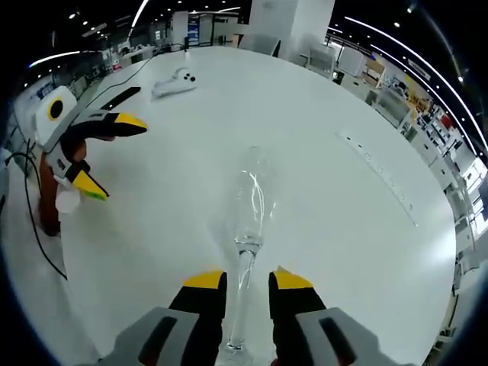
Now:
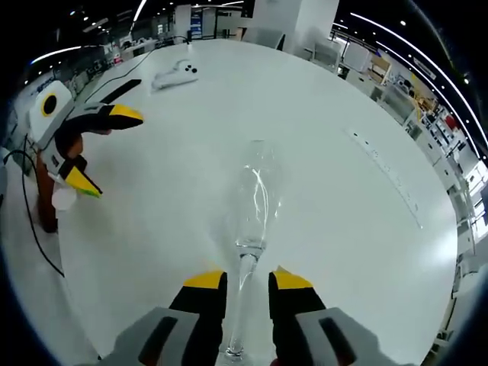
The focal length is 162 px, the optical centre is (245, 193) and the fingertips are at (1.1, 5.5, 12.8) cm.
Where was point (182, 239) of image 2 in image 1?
[184, 240]
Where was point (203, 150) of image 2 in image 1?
[203, 156]
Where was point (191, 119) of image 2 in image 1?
[191, 126]
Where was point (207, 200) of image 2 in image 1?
[207, 203]
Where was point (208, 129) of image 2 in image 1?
[207, 136]
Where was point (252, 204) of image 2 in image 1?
[249, 206]
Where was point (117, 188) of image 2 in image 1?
[120, 192]
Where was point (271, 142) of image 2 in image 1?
[266, 147]
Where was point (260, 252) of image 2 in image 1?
[257, 248]
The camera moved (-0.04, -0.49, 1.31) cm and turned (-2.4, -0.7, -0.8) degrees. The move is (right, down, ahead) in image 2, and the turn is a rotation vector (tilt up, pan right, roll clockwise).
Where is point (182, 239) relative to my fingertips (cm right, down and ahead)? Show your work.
Match in image 1: (184, 240)
Lens distortion: small
Without the rotation = (184, 240) rotated by (2.4, 0.7, 0.8) degrees = (186, 232)
Parallax in y = 232 - 239 = -7 px, too small to triangulate
Depth by eye: about 16.0 cm
Right of the camera: about -6.8 cm
Down from the camera: about 5.0 cm
Offset = (right, down, depth) - fingertips = (-6.8, 5.0, 16.0) - (1.1, 5.5, 12.8) = (-7.9, -0.5, 3.2) cm
Between the fingers? no
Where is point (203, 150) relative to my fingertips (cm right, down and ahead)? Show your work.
Match in image 1: (203, 156)
Lens distortion: small
Without the rotation = (203, 156) rotated by (2.4, 0.7, 0.8) degrees = (205, 148)
Parallax in x = 205 - 203 = 2 px, too small to triangulate
Depth by eye: about 22.5 cm
Right of the camera: about -6.1 cm
Down from the camera: about -6.3 cm
Offset = (right, down, depth) - fingertips = (-6.1, -6.3, 22.5) - (1.1, 5.5, 12.8) = (-7.2, -11.8, 9.7) cm
Between the fingers? no
